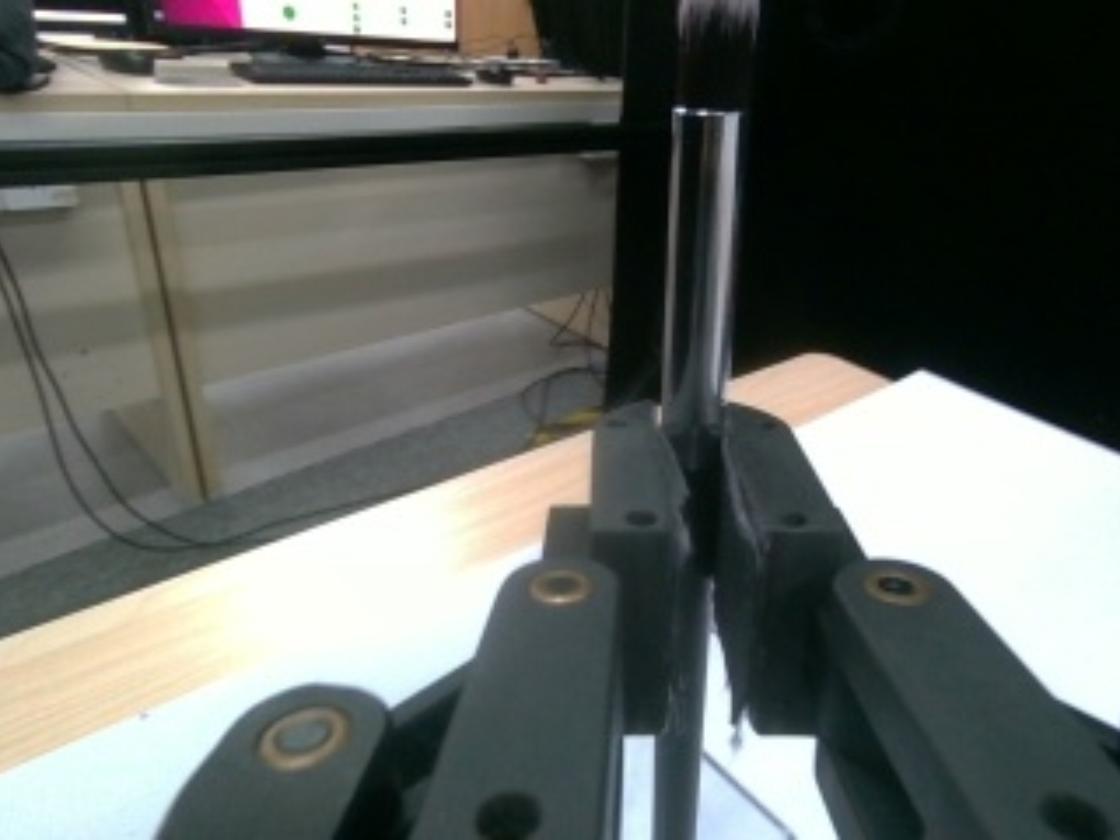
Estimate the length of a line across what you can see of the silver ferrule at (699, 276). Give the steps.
True size ≈ 4.2 cm
Opposite edges: (691, 470), (707, 114)
Apparent size = √((707 - 691)² + (470 - 114)²) = 356 px
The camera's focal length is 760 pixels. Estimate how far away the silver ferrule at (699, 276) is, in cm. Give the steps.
Distance = focal length · true size / apparent size = 760 · 4.2 / 356 = 9.0 cm
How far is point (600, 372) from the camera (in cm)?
220.3
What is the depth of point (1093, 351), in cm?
107.8
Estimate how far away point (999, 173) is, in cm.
112.6
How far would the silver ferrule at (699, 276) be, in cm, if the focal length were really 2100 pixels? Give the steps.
Distance = focal length · true size / apparent size = 2100 · 4.2 / 356 = 24.8 cm
